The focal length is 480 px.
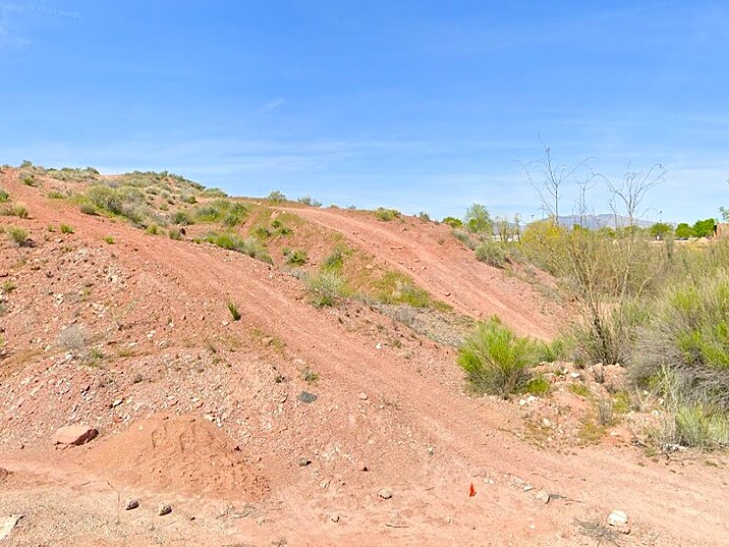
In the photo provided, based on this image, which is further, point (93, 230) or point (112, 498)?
point (93, 230)

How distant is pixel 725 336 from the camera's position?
241 inches

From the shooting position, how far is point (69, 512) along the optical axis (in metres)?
4.56

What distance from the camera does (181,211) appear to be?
2381cm

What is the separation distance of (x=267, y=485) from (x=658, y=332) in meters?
5.81

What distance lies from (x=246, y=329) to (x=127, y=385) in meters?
2.30

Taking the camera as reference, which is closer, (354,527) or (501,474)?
(354,527)

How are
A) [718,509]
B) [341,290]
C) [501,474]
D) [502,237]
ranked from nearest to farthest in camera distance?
[718,509] < [501,474] < [341,290] < [502,237]

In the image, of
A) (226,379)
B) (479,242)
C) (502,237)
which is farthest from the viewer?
(502,237)

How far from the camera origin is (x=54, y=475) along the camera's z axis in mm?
5297

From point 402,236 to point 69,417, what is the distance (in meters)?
17.5

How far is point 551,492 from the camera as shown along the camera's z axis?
16.4 ft

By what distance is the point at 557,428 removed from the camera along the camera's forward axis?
648cm

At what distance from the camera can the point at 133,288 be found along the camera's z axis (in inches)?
369

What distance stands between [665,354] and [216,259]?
969 cm

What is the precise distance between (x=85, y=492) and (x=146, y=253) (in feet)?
23.0

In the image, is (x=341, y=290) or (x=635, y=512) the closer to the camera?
(x=635, y=512)

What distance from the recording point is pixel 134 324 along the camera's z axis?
8377 millimetres

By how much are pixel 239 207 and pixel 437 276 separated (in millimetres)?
11822

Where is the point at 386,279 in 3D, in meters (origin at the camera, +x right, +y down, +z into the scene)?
(0.79, 0.23, 17.50)

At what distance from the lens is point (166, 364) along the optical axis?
24.1 ft

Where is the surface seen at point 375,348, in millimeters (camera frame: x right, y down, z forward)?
(202, 1440, 9169)

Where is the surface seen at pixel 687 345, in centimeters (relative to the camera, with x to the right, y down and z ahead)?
(435, 97, 655)
